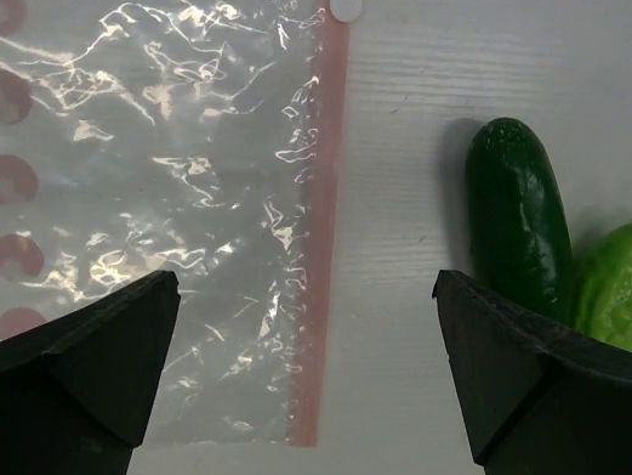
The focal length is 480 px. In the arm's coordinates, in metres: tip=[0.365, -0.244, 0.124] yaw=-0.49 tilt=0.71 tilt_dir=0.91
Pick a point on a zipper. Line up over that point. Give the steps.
Zipper: pixel (319, 235)
Spot straight below the gripper: (285, 220)
Gap right in the image ≈ 0.018 m
Gap up in the image ≈ -0.008 m
Image right, in the arm's axes = (cos(yaw), sin(yaw)) = (cos(-0.49), sin(-0.49)) = (0.882, -0.471)
Image up, in the arm's axes = (-sin(yaw), cos(yaw)) = (0.471, 0.882)
Move = gap right * image right + gap up * image up = 0.018 * (0.882, -0.471) + (-0.008) * (0.471, 0.882) = (0.012, -0.016) m
New position = tip + move = (0.365, -0.244) + (0.012, -0.016) = (0.377, -0.260) m
Length of the move = sqrt(0.012^2 + (-0.016)^2) = 0.02000 m
Lined up before the move (within 0.02 m)? 0.02000 >= 0.02, so no
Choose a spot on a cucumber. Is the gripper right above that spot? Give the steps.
Cucumber: pixel (518, 222)
Spot straight below the gripper: (285, 220)
Gap right in the image ≈ 0.111 m
Gap up in the image ≈ 0.002 m
Image right, in the arm's axes = (cos(yaw), sin(yaw)) = (cos(-0.49), sin(-0.49)) = (0.882, -0.471)
Image up, in the arm's axes = (-sin(yaw), cos(yaw)) = (0.471, 0.882)
Move = gap right * image right + gap up * image up = 0.111 * (0.882, -0.471) + 0.002 * (0.471, 0.882) = (0.099, -0.051) m
New position = tip + move = (0.365, -0.244) + (0.099, -0.051) = (0.464, -0.295) m
Length of the move = sqrt(0.099^2 + (-0.051)^2) = 0.111 m
Lined up (within 0.02 m)? 0.111 >= 0.02, so no
